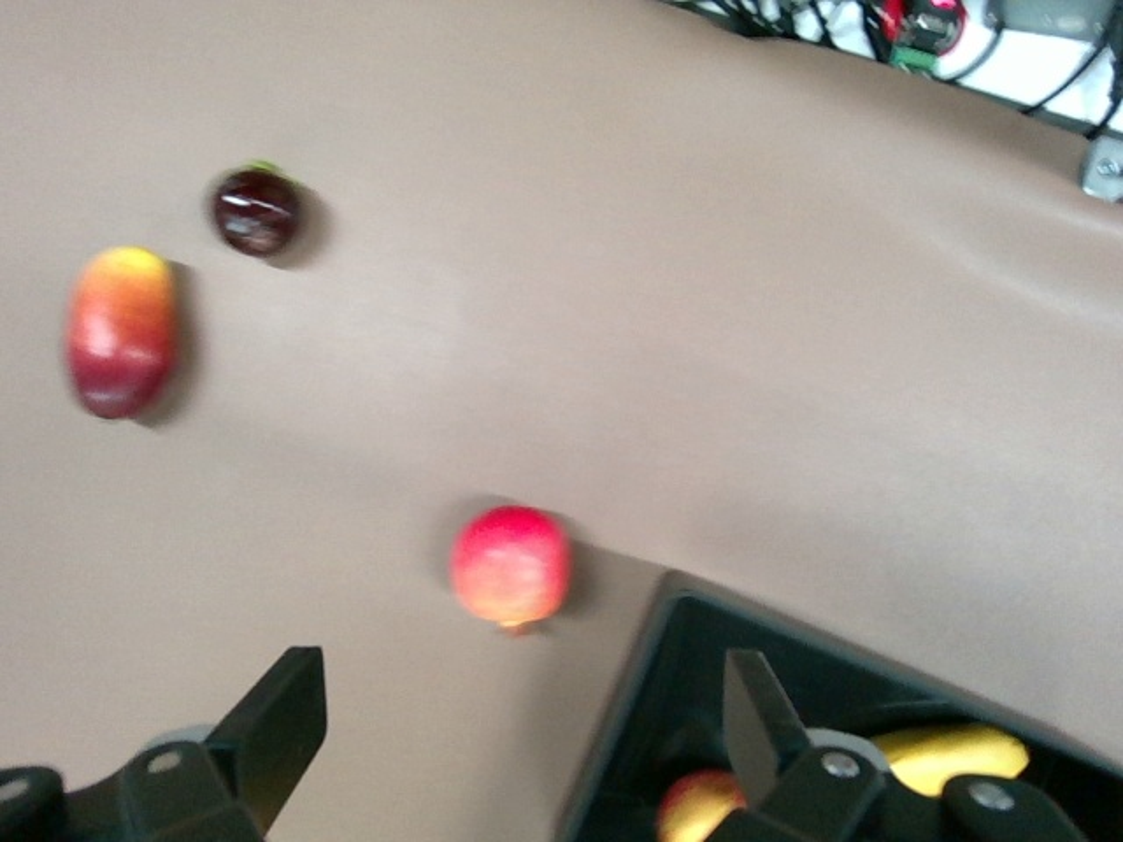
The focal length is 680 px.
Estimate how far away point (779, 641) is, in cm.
47.8
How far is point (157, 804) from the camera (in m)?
0.094
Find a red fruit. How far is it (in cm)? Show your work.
Location: (513, 551)
Edges: (510, 507), (510, 628)
Size in pixels = 628 − 507 = 121 px
True size ≈ 7.8 cm
Distance from the camera = focal length × true size / size in pixels = 680 × 7.8 / 121 = 43.8 cm
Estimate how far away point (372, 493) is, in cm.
49.9
